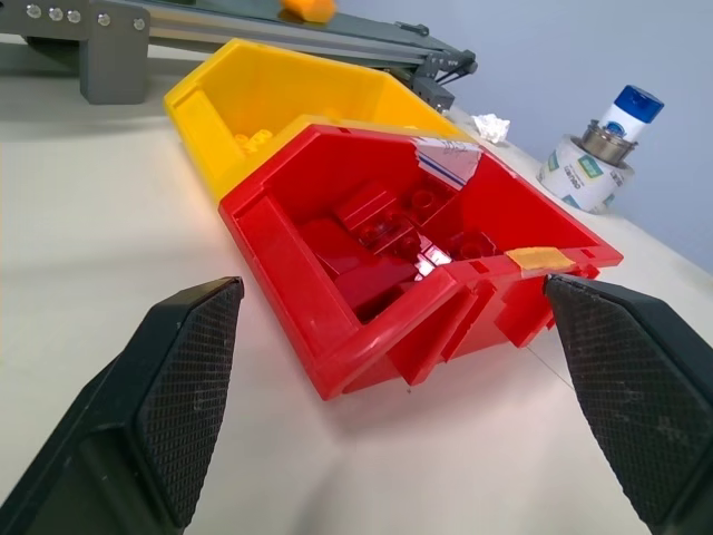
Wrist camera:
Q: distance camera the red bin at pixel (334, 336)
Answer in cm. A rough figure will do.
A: approximately 16 centimetres
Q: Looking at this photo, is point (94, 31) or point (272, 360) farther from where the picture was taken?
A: point (94, 31)
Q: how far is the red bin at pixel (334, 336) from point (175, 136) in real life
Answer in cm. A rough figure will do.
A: approximately 22 centimetres
